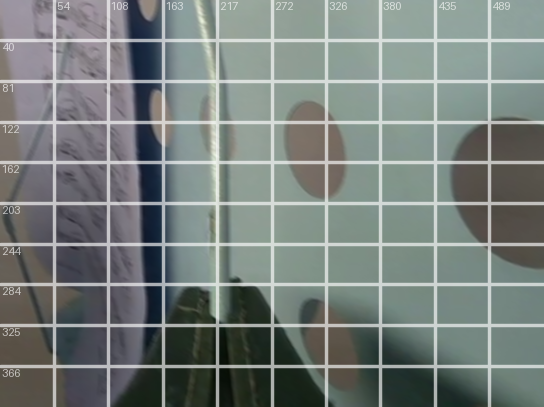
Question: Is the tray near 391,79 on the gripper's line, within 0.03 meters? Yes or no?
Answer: no

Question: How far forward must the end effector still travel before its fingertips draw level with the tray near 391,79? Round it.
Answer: roughly 0.01 meters

